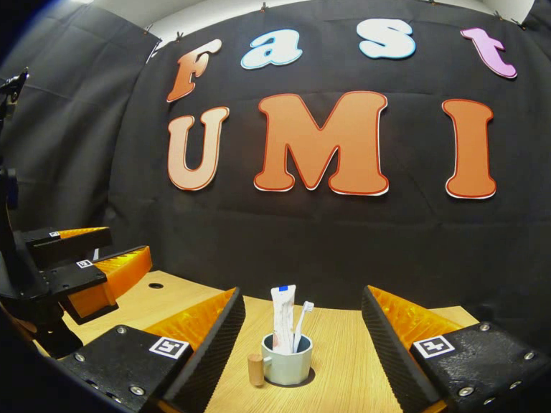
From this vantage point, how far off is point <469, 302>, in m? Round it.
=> Estimated at 0.42 metres.
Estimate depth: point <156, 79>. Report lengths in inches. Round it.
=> Roughly 32 inches.
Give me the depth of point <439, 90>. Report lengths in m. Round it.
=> 0.40 metres, roughly.
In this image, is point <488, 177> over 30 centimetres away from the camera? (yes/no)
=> Yes.
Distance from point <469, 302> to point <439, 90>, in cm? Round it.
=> I'd say 68 centimetres.
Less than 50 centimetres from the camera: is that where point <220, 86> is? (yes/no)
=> No.
